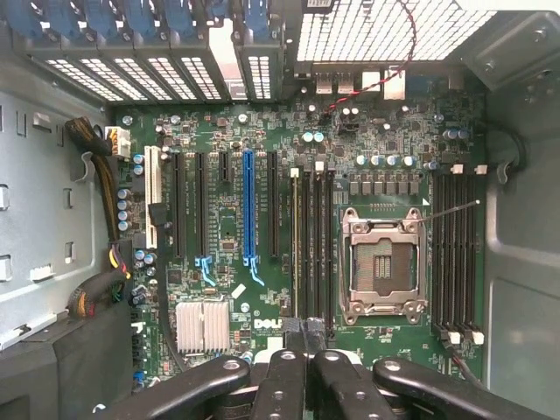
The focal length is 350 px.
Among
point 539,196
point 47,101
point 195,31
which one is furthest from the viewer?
point 539,196

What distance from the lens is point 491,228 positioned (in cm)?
29.9

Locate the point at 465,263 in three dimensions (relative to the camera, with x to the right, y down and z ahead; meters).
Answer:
(0.165, 0.044, 0.303)

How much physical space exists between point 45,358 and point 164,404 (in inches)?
5.77

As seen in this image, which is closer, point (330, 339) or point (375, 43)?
point (375, 43)

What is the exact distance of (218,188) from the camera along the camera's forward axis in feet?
0.984

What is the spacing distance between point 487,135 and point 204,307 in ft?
0.948

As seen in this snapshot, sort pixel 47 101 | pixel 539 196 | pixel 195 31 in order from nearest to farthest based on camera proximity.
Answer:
1. pixel 195 31
2. pixel 47 101
3. pixel 539 196

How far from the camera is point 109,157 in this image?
0.928 feet

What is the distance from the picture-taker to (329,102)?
29.6cm

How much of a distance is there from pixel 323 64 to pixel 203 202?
14.6cm

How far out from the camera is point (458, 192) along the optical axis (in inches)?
11.74

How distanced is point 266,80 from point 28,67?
14.6 centimetres

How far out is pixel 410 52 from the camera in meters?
0.243

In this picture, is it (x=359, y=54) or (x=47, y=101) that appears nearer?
(x=47, y=101)

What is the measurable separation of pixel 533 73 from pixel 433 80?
8.4cm

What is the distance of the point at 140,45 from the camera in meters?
0.189

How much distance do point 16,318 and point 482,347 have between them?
1.164 feet

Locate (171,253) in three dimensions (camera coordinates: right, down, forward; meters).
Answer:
(-0.094, 0.034, 0.302)

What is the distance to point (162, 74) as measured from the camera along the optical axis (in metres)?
0.230

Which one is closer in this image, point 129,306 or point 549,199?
point 549,199

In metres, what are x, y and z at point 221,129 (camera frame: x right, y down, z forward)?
(-0.050, -0.074, 0.299)

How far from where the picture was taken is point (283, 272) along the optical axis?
0.992 ft
